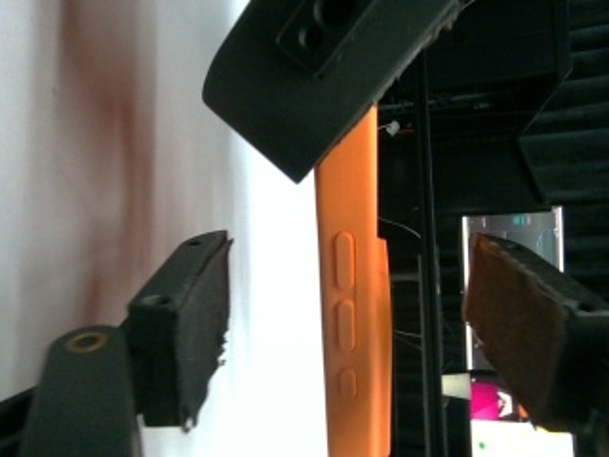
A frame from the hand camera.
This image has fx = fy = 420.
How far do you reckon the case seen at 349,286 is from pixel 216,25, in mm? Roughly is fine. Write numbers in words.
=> one hundred sixty-five millimetres
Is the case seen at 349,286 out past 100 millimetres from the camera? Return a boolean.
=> false
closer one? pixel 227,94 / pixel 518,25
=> pixel 227,94
